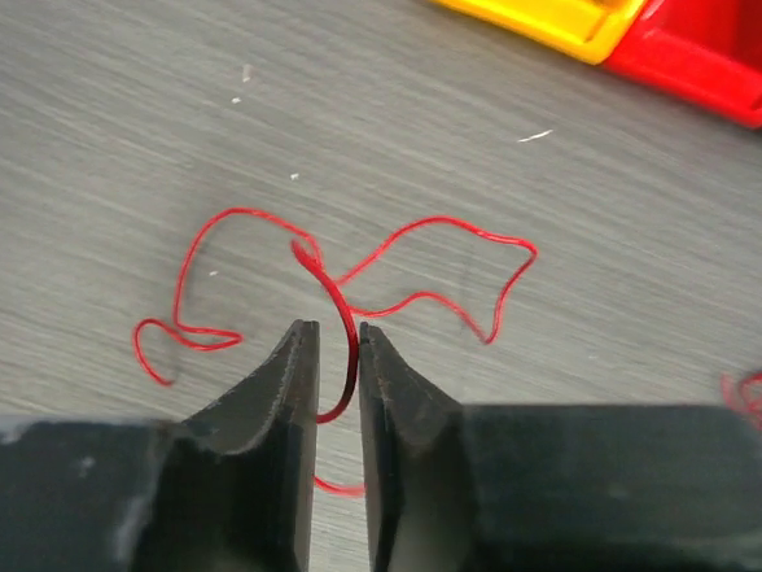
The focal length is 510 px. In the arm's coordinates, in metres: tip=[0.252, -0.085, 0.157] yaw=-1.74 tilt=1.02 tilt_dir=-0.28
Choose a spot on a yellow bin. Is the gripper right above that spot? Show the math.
Yellow bin: pixel (538, 1)
Going straight down, the gripper lands at: (293, 343)
Error right in the image ≈ 0.133 m
Error up in the image ≈ 0.195 m
Image right, in the arm's axes = (cos(yaw), sin(yaw)) = (cos(-1.74), sin(-1.74)) = (-0.168, -0.986)
Image up, in the arm's axes = (-sin(yaw), cos(yaw)) = (0.986, -0.168)
Move = error right × image right + error up × image up = 0.133 × (-0.168, -0.986) + 0.195 × (0.986, -0.168) = (0.170, -0.164) m
Goal = tip + move = (0.252, -0.085) + (0.170, -0.164) = (0.422, -0.249) m
Distance to move = √(0.170² + (-0.164)²) = 0.236 m
Lined up (within 0.02 m)? 0.236 ≥ 0.02, so no
